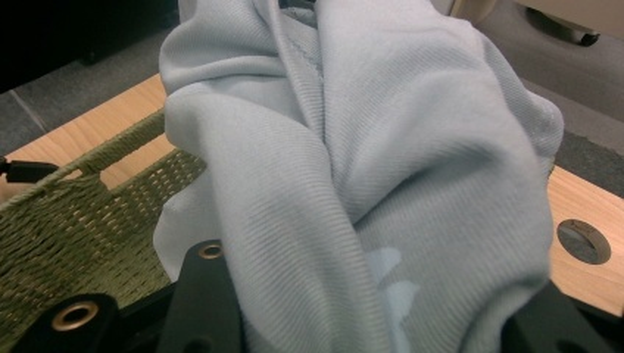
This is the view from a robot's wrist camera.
Q: What depth does the camera see the pale blue cloth at (368, 168) at?
A: The camera is separated from the pale blue cloth at (368, 168) by 68 mm.
Q: What depth does the camera see point (265, 228) at?
A: The camera is separated from point (265, 228) by 61 mm.
Q: What depth does the camera see point (87, 66) at?
A: The camera is separated from point (87, 66) by 1424 mm.
